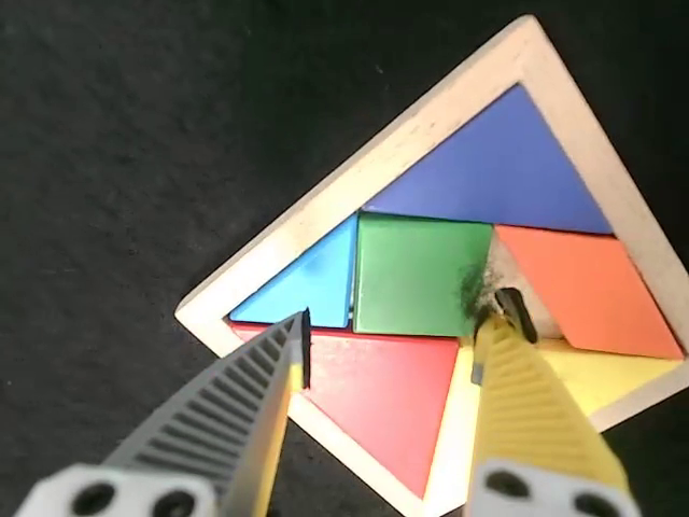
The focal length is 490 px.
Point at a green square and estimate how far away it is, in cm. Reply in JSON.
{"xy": [415, 263], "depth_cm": 12.9}
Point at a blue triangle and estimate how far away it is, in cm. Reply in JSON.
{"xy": [314, 282], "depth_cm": 13.3}
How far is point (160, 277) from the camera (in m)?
0.138
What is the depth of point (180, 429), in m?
0.086
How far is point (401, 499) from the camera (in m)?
0.171
